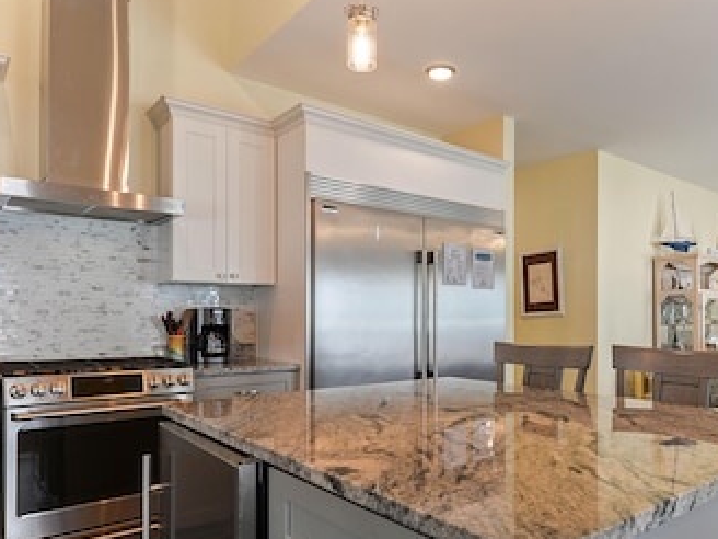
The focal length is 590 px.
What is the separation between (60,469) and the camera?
8.74ft

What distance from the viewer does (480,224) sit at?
153 inches

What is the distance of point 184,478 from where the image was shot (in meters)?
1.47

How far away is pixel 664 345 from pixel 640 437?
4414 mm

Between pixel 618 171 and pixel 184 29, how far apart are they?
3.40m

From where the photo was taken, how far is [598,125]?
13.3ft

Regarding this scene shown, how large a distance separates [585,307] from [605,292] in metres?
0.20

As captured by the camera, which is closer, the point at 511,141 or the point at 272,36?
the point at 272,36

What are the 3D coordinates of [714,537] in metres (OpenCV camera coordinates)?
(0.70, 0.53, 1.05)

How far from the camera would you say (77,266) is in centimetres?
333

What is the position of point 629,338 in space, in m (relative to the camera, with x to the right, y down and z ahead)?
(2.32, 0.59, 4.78)

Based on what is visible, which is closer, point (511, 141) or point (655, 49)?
point (655, 49)

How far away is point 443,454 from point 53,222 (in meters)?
2.83

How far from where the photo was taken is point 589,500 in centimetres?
82

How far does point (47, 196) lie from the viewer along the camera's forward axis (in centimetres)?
288

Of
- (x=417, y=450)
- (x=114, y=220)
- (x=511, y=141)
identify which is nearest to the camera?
(x=417, y=450)

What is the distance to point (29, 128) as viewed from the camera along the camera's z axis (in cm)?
323

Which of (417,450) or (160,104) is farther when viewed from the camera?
(160,104)

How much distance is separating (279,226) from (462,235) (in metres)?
1.15

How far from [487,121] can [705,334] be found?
114 inches

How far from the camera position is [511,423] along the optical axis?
1433 mm

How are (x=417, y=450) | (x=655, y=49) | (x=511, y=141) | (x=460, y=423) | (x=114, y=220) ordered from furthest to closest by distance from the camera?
(x=511, y=141) → (x=114, y=220) → (x=655, y=49) → (x=460, y=423) → (x=417, y=450)

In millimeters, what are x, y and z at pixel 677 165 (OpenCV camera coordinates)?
(2847, -921, 5028)
